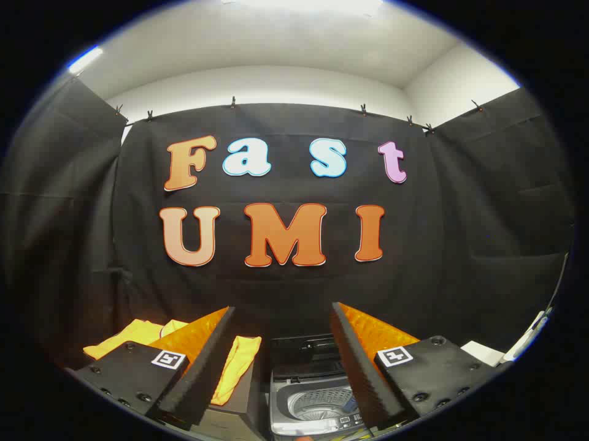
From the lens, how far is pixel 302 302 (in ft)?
2.90

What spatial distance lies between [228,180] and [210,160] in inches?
6.82

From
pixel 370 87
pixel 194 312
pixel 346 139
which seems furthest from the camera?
pixel 370 87

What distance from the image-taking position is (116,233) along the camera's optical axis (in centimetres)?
72.7

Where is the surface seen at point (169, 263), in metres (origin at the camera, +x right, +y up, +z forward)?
(-0.626, -0.248, 0.828)

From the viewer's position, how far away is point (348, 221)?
979mm

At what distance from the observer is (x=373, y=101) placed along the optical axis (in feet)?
4.09

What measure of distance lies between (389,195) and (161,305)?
4.853 feet

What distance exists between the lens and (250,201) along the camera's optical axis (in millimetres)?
918

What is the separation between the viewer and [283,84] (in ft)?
3.67

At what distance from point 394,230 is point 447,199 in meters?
0.59

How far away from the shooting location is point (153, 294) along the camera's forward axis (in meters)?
0.79

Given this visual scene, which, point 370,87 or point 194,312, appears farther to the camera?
point 370,87

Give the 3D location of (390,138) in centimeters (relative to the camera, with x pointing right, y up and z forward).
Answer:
(66.3, 64.8, 112.3)

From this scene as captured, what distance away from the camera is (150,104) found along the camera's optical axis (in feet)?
3.03

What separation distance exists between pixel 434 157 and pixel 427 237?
0.74 metres

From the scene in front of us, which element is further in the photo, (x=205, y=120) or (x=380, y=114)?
(x=380, y=114)
